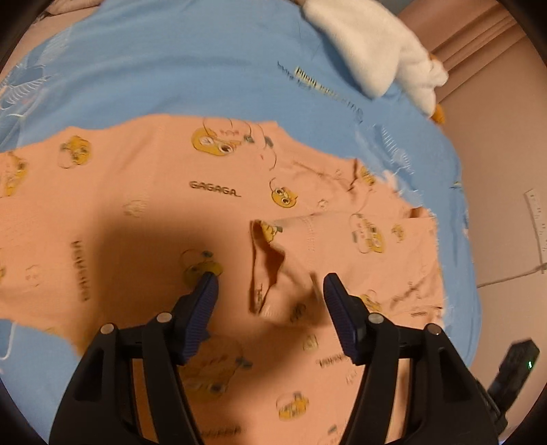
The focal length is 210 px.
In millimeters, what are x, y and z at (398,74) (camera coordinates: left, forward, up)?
(-294, 337, 352)

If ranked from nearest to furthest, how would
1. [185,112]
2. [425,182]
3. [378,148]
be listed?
[185,112] → [378,148] → [425,182]

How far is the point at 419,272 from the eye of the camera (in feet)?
0.726

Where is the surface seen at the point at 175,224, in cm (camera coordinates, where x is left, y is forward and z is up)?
(5.7, 11.3, 0.0)

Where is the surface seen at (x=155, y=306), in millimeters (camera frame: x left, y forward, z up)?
(63, 92, -44)

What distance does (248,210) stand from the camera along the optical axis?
0.139m

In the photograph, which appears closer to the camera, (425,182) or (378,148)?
(378,148)

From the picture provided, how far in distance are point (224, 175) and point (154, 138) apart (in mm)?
59

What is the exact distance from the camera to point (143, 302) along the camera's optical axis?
9.0 cm

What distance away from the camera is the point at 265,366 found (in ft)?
0.352

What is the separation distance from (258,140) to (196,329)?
0.145 m

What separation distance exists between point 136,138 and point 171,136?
1.02 inches

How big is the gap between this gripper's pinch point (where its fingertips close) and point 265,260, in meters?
0.013

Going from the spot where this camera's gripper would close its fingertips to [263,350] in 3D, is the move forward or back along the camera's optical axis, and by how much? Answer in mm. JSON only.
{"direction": "back", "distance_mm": 19}

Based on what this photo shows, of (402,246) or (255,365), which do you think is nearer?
(255,365)

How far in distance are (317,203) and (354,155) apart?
0.121 metres

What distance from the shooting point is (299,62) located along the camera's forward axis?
267mm

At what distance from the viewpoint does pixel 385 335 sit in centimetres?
6.3

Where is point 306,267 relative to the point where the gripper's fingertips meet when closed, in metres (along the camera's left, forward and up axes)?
(-0.023, 0.015, 0.004)

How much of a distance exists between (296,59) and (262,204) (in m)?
0.285

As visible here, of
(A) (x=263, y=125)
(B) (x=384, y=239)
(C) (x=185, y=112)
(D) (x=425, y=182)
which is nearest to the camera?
(C) (x=185, y=112)

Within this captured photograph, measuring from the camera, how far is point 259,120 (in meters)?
0.179

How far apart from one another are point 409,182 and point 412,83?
1.003ft

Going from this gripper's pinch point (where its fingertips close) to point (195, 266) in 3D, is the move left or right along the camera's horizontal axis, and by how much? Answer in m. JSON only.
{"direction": "left", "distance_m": 0.044}

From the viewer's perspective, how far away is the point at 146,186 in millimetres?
110

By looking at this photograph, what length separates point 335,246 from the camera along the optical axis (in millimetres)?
166

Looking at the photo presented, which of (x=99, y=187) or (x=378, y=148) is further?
(x=378, y=148)
